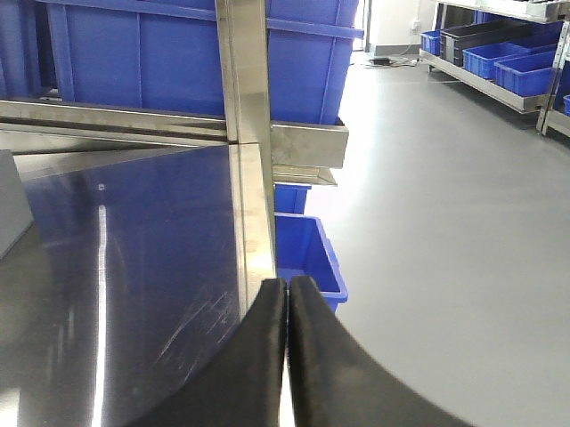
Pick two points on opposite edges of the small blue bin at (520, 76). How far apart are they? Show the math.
Real size: about 36.2 cm
Edge pixels: (496, 81), (551, 71)
Size in the image = sqrt((551 - 496)^2 + (81 - 71)^2) = 56 px
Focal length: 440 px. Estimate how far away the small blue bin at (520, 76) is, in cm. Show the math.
Depth = focal length * real size / size in the image = 440 * 36.2 / 56 = 284.4 cm
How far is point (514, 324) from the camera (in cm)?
136.9
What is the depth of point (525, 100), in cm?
285.8
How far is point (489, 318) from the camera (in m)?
1.389
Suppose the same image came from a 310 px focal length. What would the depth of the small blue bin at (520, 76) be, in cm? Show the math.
Depth = focal length * real size / size in the image = 310 * 36.2 / 56 = 200.4 cm
